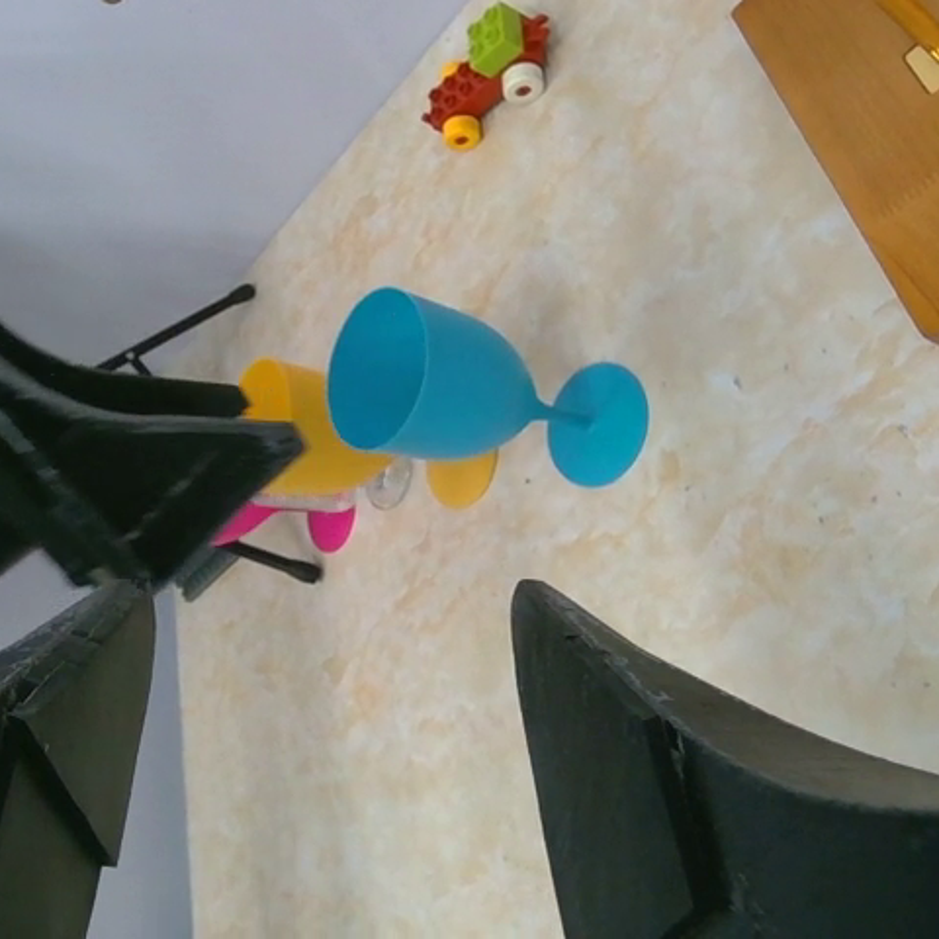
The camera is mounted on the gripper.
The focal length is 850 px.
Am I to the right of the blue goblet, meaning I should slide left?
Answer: No
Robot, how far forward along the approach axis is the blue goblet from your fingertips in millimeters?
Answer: 198 mm
